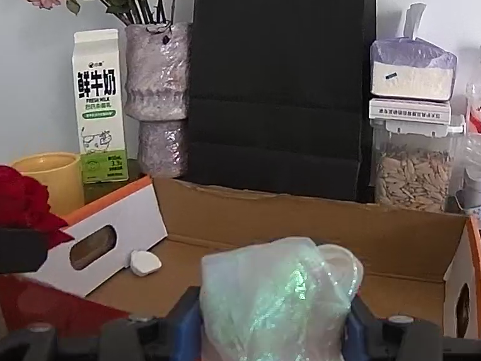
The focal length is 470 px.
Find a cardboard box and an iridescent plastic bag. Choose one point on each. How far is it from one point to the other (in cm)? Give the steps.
Cardboard box: at (425, 266), depth ≈ 41.4 cm
Iridescent plastic bag: at (275, 305), depth ≈ 11.8 cm
Offset across the image ≈ 14.8 cm
Depth offset = 41.4 − 11.8 = 29.6 cm
Straight-line distance = √(offset across the image² + depth offset²) = √(14.8² + 29.6²) = 33.1 cm
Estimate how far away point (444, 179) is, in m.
0.560
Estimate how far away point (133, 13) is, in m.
0.647
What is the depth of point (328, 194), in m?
0.622
